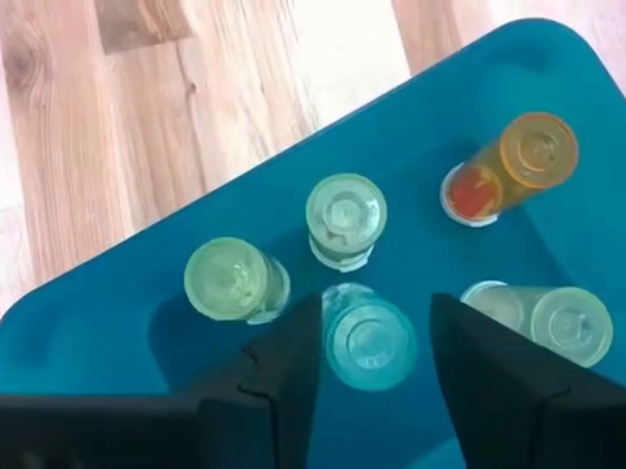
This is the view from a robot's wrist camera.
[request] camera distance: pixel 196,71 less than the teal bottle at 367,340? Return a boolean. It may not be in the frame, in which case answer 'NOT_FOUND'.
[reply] False
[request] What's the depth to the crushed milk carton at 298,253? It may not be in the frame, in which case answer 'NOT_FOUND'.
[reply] NOT_FOUND
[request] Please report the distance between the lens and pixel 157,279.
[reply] Its depth is about 12.2 cm.
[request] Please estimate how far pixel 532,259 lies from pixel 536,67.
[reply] approx 8.1 cm
